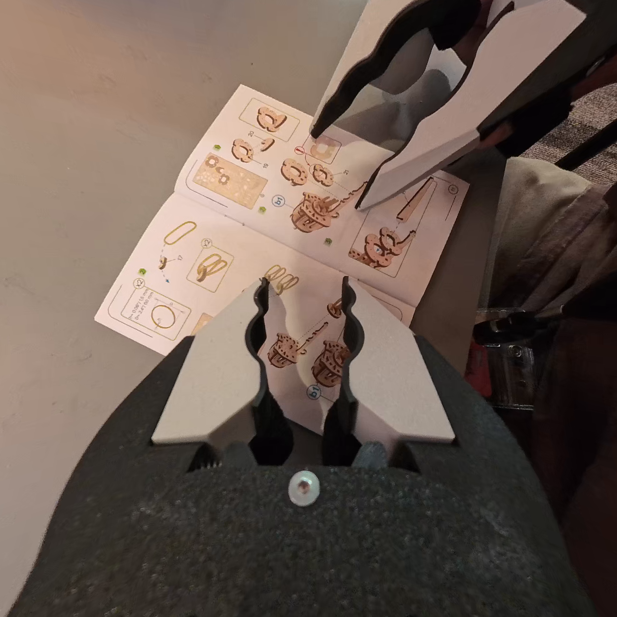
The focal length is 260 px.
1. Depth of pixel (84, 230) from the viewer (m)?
0.155 m
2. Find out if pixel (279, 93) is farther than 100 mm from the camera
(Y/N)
Y
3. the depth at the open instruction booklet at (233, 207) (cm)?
16.1 cm
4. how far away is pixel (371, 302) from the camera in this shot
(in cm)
11.3 cm
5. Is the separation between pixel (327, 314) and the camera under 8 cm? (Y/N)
N
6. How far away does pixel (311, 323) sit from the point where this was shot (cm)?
15.2 cm
